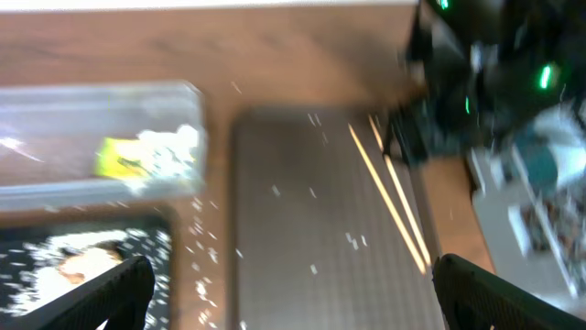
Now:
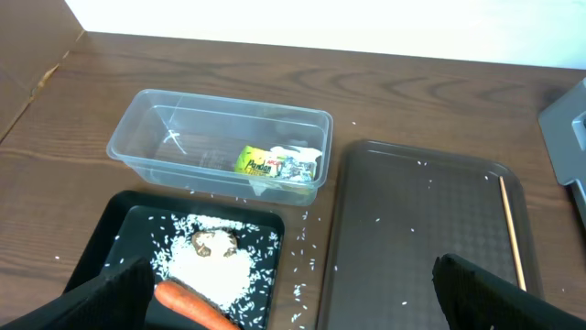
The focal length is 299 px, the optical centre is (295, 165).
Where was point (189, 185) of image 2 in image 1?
[46, 203]
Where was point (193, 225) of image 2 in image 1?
[60, 249]
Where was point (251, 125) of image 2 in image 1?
[108, 113]
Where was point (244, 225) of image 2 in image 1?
[125, 233]
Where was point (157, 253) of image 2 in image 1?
[13, 296]
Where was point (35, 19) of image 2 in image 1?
out of view
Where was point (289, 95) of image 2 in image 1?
[157, 67]
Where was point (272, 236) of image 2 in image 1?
[162, 236]
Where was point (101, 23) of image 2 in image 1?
out of view
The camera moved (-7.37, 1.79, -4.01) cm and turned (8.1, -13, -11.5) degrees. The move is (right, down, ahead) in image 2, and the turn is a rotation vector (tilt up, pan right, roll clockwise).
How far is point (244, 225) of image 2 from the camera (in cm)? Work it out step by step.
In image 1: (125, 233)
Lens distortion: small
Without the rotation = (125, 233) rotated by (-8.1, 13, 11.5) degrees = (188, 243)
Disparity in x = 188 - 244 = -56 px
Pixels from centre = 188 - 295 = -107 px
Depth = (focal length · move right - pixels from centre · move ahead) / disparity = (299 · (-7.37) - (-107) · (-4.01)) / (-56) = (-2203.63 - 429.07) / (-56) = -2632.7 / (-56) = 47.0 cm
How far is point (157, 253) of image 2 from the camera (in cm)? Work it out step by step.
In image 1: (13, 296)
Lens distortion: small
Without the rotation = (13, 296) rotated by (-8.1, 13, 11.5) degrees = (89, 274)
Disparity in x = 89 - 157 = -68 px
Pixels from centre = 89 - 295 = -206 px
Depth = (focal length · move right - pixels from centre · move ahead) / disparity = (299 · (-7.37) - (-206) · (-4.01)) / (-68) = (-2203.63 - 826.06) / (-68) = -3029.69 / (-68) = 44.6 cm
